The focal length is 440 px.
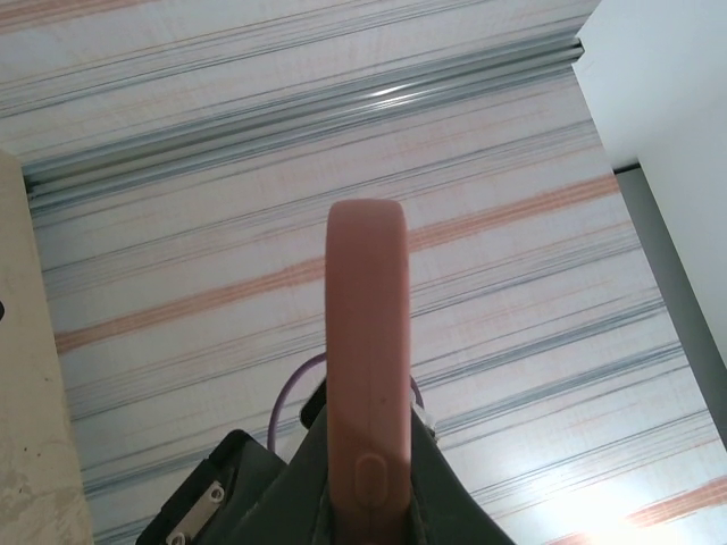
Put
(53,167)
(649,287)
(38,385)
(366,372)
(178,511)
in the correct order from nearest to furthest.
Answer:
(366,372), (178,511), (38,385), (53,167), (649,287)

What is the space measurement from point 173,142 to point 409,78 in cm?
40.5

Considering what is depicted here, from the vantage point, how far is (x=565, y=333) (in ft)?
2.40

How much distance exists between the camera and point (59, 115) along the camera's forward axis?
591 mm

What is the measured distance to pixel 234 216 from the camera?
729 mm

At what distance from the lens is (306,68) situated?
652mm

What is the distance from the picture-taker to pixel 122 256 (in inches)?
27.87

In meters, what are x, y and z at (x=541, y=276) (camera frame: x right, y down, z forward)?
(0.307, 0.012, 0.744)

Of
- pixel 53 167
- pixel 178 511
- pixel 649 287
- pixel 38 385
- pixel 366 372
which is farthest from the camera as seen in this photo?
pixel 649 287

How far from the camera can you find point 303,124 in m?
0.75

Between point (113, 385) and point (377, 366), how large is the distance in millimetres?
737

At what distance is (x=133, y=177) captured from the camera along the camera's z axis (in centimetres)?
72.5

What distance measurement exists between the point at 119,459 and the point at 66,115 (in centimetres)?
50.1

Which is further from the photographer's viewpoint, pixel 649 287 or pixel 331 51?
pixel 649 287

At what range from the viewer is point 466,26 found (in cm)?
66.4

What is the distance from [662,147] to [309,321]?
1.09 m

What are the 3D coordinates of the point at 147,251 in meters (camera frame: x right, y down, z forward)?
(-0.342, -0.029, 0.711)

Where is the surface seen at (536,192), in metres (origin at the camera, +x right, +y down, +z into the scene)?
(0.309, -0.134, 0.767)

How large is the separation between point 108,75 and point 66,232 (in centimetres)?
28.9

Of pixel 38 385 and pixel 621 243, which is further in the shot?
pixel 621 243

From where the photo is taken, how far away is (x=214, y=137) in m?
0.72

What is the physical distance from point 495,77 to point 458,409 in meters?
0.57

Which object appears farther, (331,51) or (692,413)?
(692,413)
